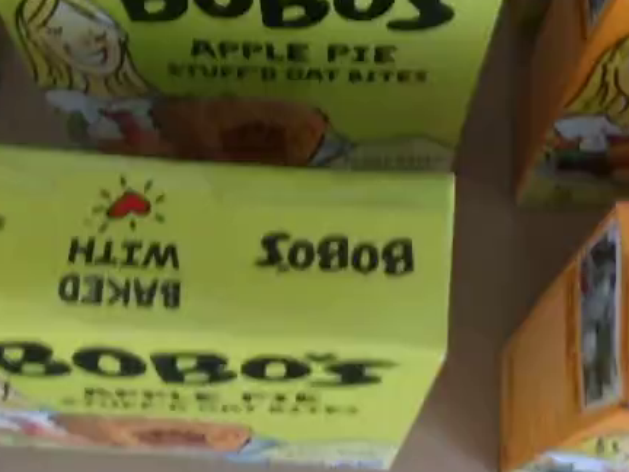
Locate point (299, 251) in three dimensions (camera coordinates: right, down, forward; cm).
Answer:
(-0.4, 0.4, 20.9)

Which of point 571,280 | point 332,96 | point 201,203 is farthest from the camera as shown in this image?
point 332,96

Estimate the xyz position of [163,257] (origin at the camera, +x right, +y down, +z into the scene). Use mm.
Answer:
(-36, 5, 208)

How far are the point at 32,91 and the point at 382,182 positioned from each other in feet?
0.79

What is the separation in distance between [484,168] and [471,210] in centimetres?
2.1

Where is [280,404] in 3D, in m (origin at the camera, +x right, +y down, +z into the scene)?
(-0.010, 0.048, 0.248)

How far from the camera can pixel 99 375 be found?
22.8 cm

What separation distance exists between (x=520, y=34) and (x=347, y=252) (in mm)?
232

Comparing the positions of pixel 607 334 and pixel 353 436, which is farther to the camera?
pixel 353 436

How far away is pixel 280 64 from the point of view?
0.947 feet

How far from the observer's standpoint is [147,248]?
0.685 feet

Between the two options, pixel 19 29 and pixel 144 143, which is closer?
pixel 19 29

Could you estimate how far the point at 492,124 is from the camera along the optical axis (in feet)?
1.29

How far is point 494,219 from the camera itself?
0.38 metres

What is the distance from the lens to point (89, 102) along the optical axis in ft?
1.05

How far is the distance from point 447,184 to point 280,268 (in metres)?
0.05

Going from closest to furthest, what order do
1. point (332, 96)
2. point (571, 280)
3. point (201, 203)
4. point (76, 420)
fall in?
point (201, 203)
point (571, 280)
point (76, 420)
point (332, 96)

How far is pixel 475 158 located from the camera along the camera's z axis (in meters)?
0.39

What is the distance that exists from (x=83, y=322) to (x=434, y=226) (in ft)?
0.28

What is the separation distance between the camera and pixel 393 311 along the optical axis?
20.4 cm

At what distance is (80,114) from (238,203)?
0.452 ft

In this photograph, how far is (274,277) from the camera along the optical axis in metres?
0.21

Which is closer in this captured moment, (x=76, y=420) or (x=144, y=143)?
(x=76, y=420)
